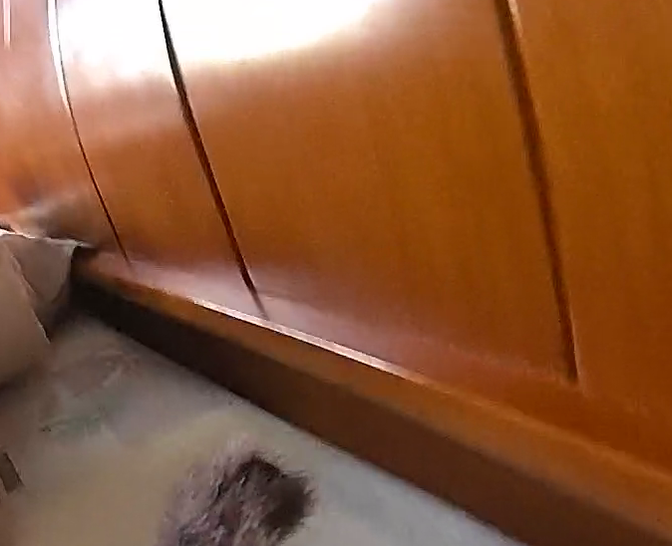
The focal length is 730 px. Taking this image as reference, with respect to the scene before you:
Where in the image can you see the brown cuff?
[219, 542]

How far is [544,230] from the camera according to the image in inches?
10.68

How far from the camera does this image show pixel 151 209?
1.914ft

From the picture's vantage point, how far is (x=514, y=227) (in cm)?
28.4

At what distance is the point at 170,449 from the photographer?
0.456m

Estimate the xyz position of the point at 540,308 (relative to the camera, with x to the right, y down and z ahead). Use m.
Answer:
(0.080, 0.011, 0.282)

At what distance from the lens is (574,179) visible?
0.831 feet

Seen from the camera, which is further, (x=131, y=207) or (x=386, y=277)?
(x=131, y=207)

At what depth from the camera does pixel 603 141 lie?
0.779 feet

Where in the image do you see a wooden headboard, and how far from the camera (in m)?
[508, 94], 0.267 m

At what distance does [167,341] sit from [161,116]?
0.651ft

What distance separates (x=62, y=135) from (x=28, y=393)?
0.885 feet

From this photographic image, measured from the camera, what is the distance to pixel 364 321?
38.6cm

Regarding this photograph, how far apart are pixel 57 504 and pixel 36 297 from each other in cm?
37.8

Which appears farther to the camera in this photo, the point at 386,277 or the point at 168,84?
the point at 168,84

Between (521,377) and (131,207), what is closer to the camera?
(521,377)

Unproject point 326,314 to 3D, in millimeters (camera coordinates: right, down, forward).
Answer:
(-5, 23, 412)

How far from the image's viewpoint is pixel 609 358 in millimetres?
257

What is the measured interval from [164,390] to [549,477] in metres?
0.356
